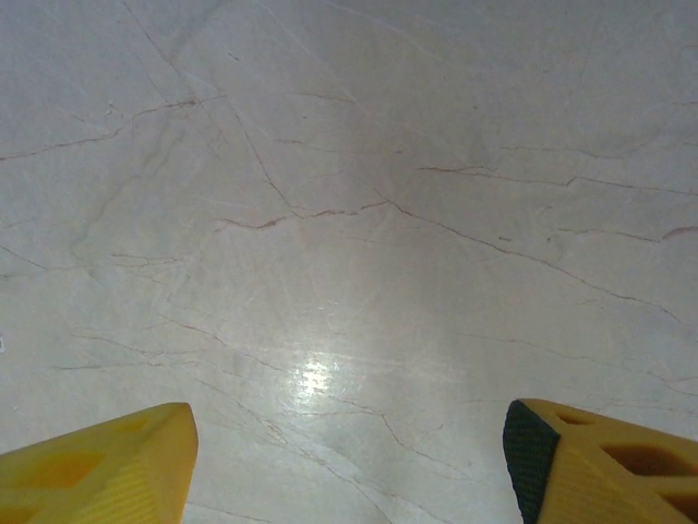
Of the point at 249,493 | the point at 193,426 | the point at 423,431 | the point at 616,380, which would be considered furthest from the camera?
the point at 249,493

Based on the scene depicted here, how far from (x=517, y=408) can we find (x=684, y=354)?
0.098 meters

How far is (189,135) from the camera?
6.47 inches

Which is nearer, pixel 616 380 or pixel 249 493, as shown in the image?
pixel 616 380

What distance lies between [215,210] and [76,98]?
0.073m

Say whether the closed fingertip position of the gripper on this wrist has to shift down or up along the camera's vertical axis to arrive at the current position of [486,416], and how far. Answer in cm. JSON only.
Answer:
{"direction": "down", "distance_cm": 2.4}

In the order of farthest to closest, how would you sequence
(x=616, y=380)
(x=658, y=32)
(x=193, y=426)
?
(x=616, y=380) → (x=658, y=32) → (x=193, y=426)

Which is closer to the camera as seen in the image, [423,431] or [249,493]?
[423,431]

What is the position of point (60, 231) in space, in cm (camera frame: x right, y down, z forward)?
(-12.5, -1.4, 18.8)

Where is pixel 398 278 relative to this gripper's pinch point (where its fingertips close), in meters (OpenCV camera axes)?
(0.019, -0.029, 0.068)

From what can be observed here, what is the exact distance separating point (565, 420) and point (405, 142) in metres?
0.101

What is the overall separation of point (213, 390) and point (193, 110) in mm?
118

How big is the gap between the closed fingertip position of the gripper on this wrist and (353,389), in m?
0.084

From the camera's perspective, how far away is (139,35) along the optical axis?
159 millimetres

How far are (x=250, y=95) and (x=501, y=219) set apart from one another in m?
0.100

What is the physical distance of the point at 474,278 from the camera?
0.154 meters

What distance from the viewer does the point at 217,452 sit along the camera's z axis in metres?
0.199

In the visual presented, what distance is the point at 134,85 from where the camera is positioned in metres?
0.164

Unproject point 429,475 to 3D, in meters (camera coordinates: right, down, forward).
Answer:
(0.036, 0.088, 0.178)

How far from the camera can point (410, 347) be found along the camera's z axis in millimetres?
166

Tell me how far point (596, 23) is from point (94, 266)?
0.688 ft

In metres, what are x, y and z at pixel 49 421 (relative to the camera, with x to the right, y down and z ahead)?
(-0.151, 0.081, 0.218)

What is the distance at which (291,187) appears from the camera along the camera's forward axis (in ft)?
0.527

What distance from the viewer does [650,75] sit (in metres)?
0.128

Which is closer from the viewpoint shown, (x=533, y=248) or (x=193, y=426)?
(x=193, y=426)

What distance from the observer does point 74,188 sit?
181mm

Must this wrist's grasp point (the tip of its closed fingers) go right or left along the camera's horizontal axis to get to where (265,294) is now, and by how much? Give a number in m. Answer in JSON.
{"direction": "left", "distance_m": 0.033}
